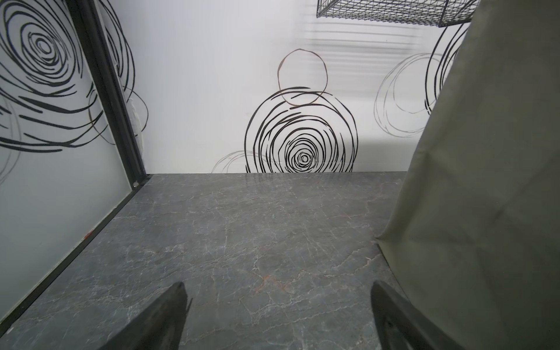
the shopping bag at (484, 182) left-right offset from the gripper axis (inches; use signs: + is left) = -6.9
fingers to the shopping bag at (484, 182) forward along the approach axis (inches) = 3.3
